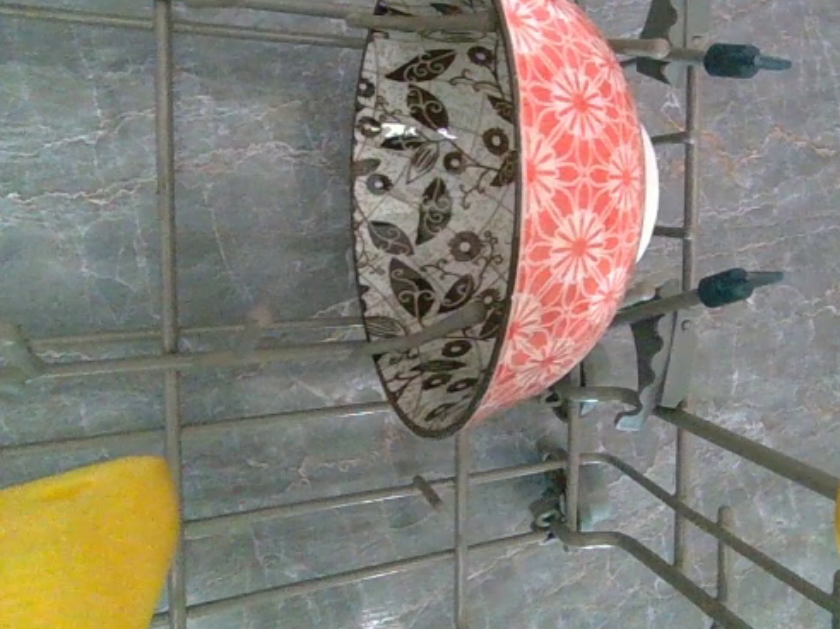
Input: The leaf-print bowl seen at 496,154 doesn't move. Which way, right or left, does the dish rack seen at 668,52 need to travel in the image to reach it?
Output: left
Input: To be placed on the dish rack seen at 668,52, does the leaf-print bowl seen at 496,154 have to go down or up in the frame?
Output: up
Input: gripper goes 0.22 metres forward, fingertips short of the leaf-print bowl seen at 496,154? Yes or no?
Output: no
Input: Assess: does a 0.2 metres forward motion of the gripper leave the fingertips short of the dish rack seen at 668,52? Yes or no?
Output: no
